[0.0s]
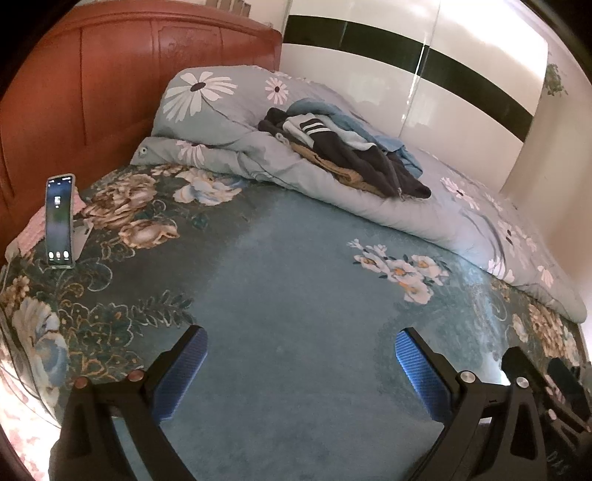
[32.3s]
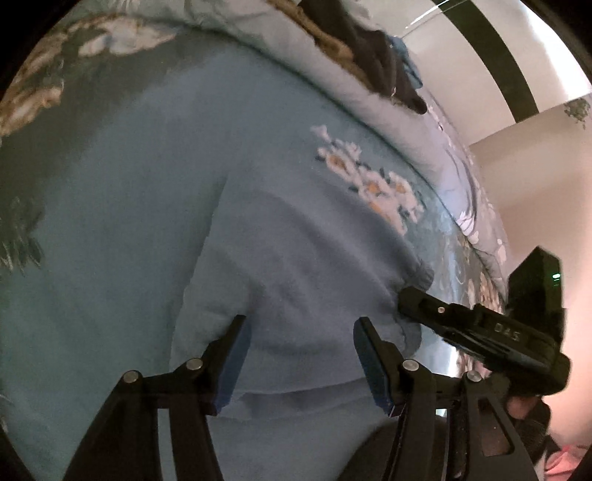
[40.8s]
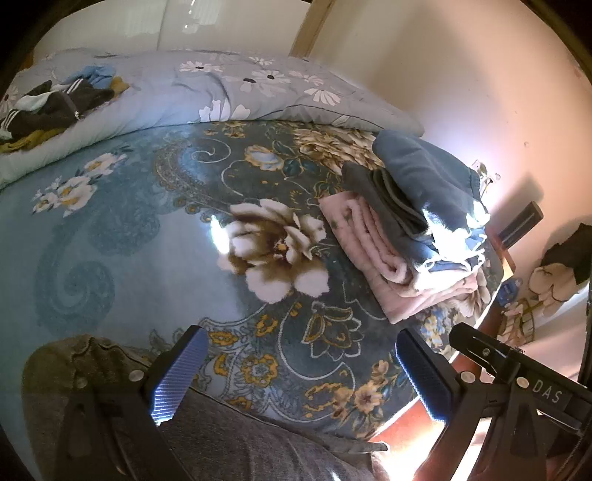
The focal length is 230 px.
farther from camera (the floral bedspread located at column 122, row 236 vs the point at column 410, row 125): the point at column 410, row 125
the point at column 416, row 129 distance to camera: 692 millimeters
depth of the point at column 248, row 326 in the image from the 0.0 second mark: 274 millimeters
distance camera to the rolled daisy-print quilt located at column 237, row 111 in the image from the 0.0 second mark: 494 millimeters
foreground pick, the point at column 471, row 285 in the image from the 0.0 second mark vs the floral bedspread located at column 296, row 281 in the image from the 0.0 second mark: the floral bedspread located at column 296, row 281 in the image from the 0.0 second mark
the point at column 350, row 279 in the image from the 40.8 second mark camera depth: 299 millimeters
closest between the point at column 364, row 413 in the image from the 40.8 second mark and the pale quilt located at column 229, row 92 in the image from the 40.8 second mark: the point at column 364, row 413 in the image from the 40.8 second mark
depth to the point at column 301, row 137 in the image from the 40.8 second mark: 467 millimeters
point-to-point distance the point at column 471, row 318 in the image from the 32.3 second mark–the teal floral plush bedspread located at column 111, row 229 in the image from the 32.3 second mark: 247 millimeters
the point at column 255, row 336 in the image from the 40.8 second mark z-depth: 227 millimeters
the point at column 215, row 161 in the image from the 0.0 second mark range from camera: 502 millimeters
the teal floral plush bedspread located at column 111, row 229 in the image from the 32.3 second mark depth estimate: 115 millimeters
